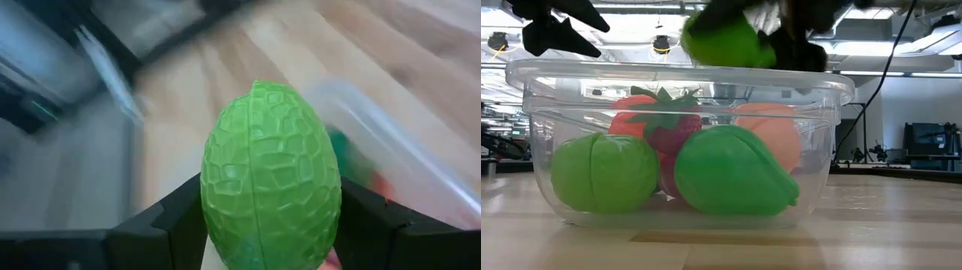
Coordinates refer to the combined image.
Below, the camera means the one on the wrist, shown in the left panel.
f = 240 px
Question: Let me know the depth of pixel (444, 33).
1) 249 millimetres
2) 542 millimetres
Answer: 1

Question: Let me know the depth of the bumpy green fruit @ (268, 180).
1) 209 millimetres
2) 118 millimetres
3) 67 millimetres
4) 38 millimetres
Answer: 3

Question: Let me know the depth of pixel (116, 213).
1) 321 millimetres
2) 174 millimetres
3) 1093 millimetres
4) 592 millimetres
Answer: 1

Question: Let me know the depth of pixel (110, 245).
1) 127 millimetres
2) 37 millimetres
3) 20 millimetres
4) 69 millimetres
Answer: 2

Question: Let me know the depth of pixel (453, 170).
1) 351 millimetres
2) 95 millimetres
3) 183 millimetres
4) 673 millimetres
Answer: 3

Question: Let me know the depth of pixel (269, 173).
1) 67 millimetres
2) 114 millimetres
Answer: 1

